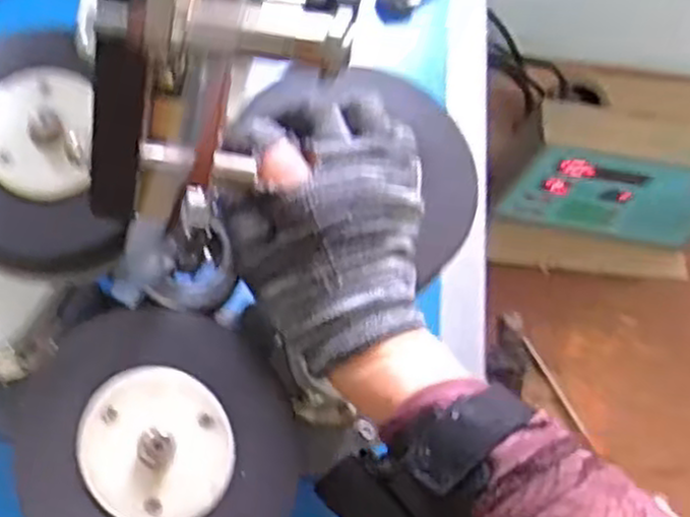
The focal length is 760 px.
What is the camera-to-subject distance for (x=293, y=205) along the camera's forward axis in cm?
34.0

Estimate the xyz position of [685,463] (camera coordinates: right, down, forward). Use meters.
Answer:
(0.331, 0.211, 0.904)

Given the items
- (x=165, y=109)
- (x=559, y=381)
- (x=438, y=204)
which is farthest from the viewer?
(x=559, y=381)

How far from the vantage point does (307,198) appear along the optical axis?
34.0 cm

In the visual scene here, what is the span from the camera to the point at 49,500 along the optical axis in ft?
1.071

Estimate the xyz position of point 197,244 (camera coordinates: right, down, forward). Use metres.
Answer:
(-0.073, -0.007, 0.368)

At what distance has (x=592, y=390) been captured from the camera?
903mm

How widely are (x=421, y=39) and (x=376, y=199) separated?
402 millimetres

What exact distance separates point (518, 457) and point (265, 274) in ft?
0.420

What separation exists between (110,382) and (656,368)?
72.0cm

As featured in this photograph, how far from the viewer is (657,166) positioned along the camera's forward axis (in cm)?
87.9

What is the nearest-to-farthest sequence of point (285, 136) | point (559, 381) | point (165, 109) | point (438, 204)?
point (165, 109) < point (285, 136) < point (438, 204) < point (559, 381)

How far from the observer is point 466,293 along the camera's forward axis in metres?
0.677

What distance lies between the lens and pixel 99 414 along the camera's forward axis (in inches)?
13.34

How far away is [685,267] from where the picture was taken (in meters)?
0.996

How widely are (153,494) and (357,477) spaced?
0.094m

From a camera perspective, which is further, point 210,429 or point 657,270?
point 657,270

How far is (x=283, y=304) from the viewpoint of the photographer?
0.352 meters

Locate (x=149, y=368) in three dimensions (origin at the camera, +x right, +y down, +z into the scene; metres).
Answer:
(-0.092, 0.052, 0.349)

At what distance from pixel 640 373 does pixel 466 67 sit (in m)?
0.398

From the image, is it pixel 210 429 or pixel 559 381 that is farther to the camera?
pixel 559 381

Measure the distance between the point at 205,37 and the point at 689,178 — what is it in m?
0.815

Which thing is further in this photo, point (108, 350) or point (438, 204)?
point (438, 204)
